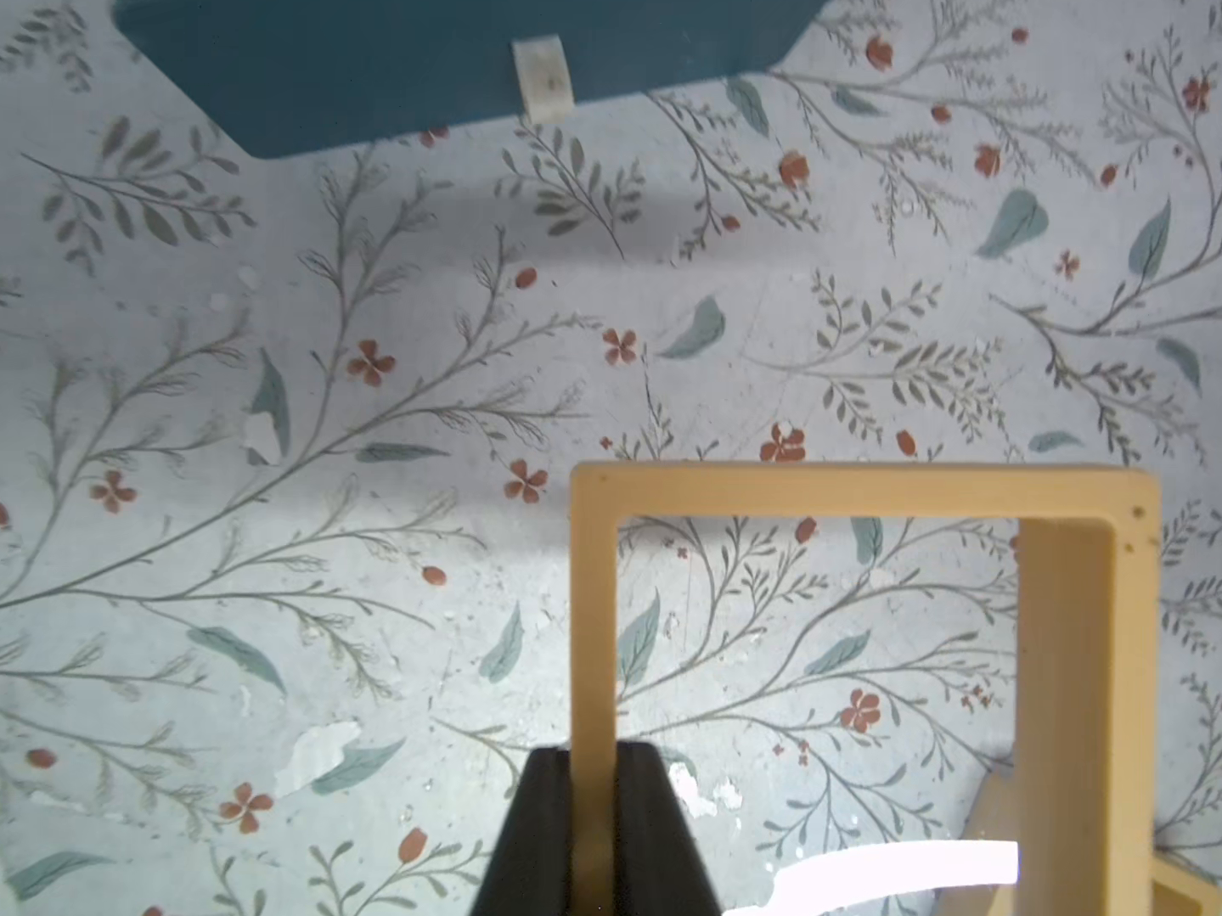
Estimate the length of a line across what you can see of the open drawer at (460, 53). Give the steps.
True size ≈ 18.3 cm
Edge pixels: (143, 53), (787, 53)
Apparent size = 787 − 143 = 644 px
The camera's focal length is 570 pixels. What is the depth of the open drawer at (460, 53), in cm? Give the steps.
Distance from the camera = focal length × true size / apparent size = 570 × 18.3 / 644 = 16.2 cm
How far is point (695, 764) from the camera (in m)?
0.199
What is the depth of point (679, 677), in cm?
19.9
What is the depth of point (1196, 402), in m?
0.223
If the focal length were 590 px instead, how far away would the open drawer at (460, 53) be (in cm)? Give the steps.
Distance from the camera = focal length × true size / apparent size = 590 × 18.3 / 644 = 16.8 cm
